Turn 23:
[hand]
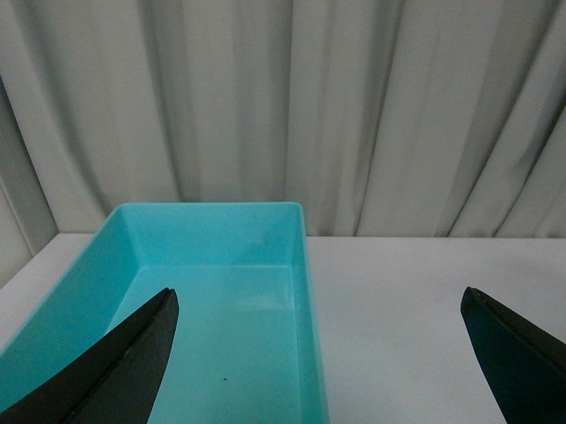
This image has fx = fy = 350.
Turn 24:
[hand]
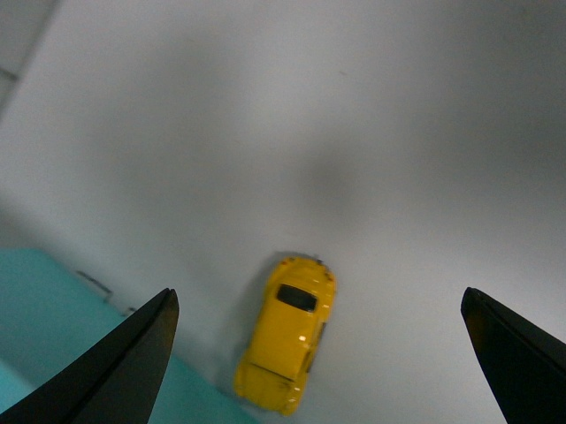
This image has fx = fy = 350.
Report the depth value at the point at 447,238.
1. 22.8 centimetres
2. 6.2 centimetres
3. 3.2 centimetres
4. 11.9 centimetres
1
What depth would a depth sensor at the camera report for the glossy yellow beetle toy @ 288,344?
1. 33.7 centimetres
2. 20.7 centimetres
2
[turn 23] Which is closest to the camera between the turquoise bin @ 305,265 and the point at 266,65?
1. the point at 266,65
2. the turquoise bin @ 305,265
2
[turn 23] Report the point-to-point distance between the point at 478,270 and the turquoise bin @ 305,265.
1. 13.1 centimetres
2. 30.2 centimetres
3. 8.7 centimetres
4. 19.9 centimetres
2
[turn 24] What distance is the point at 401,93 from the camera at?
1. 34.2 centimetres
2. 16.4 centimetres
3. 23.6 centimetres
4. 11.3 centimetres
3
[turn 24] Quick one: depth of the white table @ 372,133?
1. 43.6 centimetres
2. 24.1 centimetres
2
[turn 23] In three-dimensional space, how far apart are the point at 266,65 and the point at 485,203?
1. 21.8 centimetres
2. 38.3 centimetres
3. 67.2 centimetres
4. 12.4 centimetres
2
